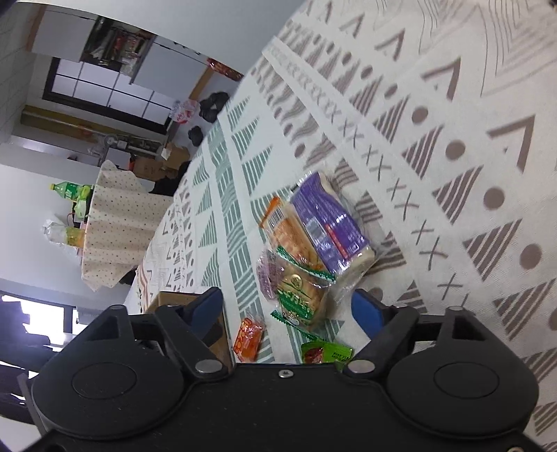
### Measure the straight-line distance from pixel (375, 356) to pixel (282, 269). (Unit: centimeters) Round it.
18 cm

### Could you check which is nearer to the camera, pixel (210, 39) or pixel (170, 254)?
Pixel (170, 254)

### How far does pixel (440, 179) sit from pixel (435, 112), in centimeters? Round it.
6 cm

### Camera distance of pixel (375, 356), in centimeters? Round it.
6 cm

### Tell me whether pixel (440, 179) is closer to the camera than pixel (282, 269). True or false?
True

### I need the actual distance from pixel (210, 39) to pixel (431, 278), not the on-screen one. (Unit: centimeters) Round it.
149 cm

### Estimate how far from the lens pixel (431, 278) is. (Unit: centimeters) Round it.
16 cm

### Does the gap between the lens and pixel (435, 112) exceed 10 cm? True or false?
True

